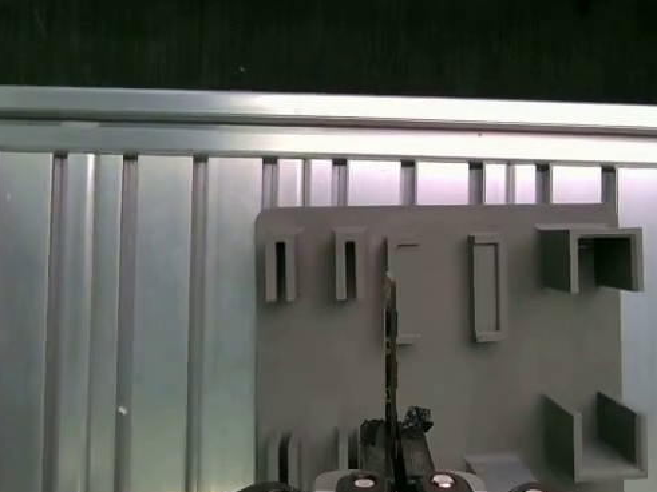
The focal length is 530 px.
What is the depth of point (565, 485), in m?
0.297
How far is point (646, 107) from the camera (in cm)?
30.9
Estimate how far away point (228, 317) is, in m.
0.298
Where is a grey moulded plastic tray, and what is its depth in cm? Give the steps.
Location: (509, 300)
Endpoints: (256, 357), (619, 355)
Apparent size = √((619 − 256)² + (357 − 355)²) = 363 px
Actual size ≈ 20.6 cm
Depth = focal length × actual size ÷ apparent size = 530 × 20.6 ÷ 363 = 30.1 cm
